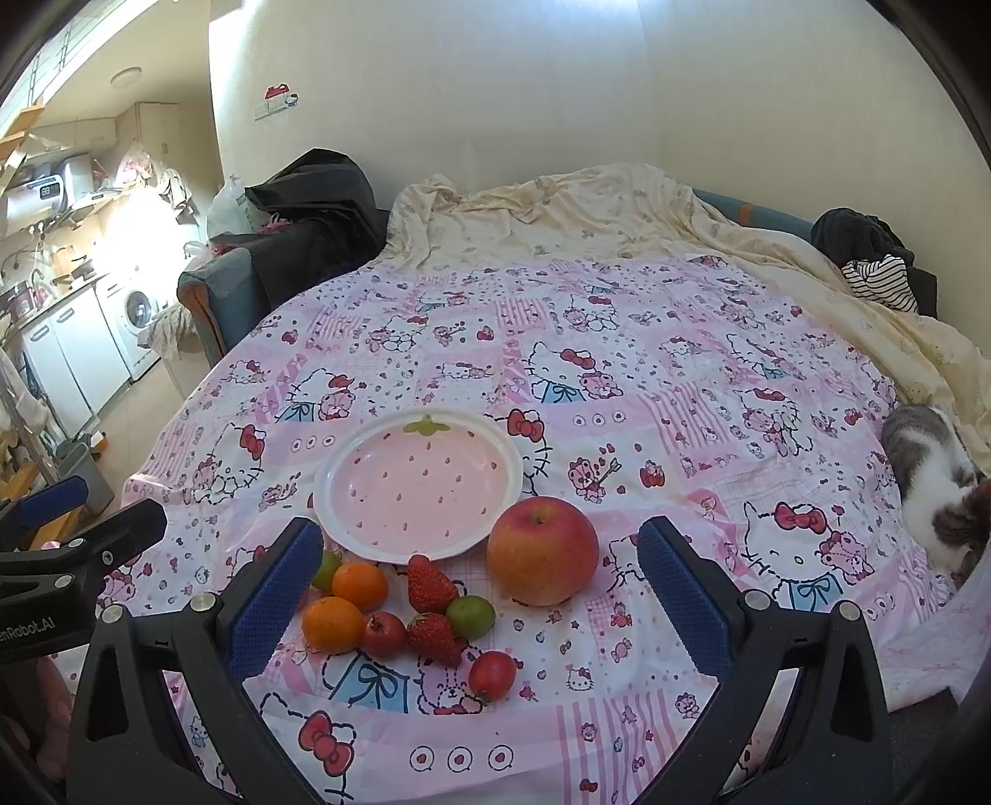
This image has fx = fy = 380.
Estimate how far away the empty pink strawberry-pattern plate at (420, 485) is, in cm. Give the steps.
Real size ≈ 19.6 cm
Edge pixels: (314, 500), (522, 469)
Size in pixels = √((522 − 314)² + (500 − 469)²) = 210 px
Depth = focal length × real size ÷ size in pixels = 380 × 19.6 ÷ 210 = 35.5 cm
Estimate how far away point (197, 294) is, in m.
0.499
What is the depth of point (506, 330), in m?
0.587
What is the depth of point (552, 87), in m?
1.209
